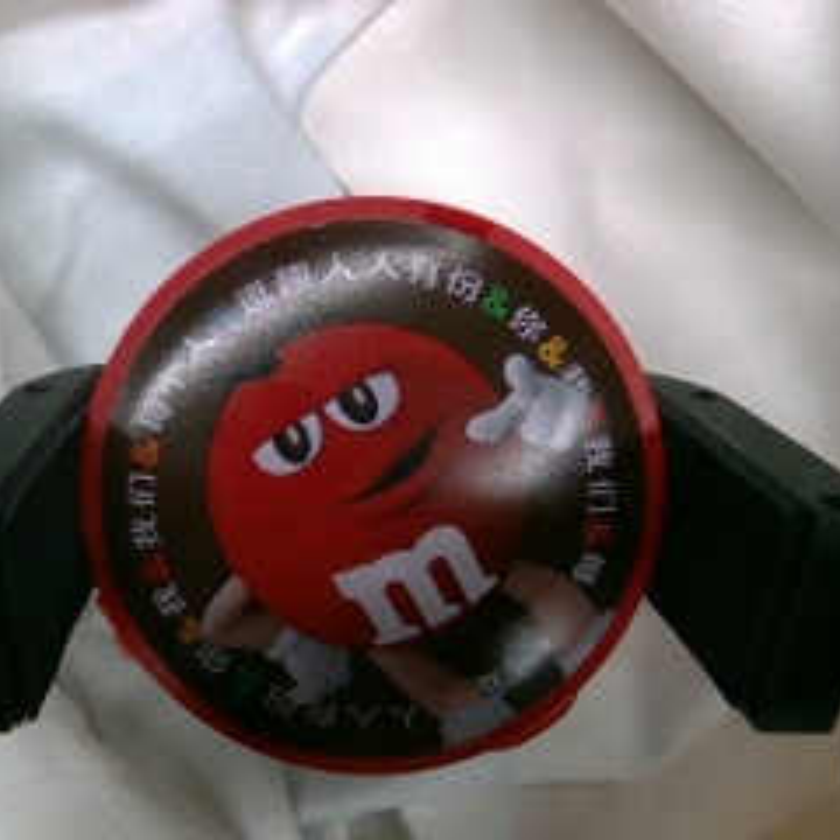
Operator: I'd like to know the width of the round red candy tin. (in metres) Leave out the unit.
Robot: 0.056
Operator: What depth would a depth sensor at the camera report for the round red candy tin (metres)? Leave out the unit.
Robot: 0.070
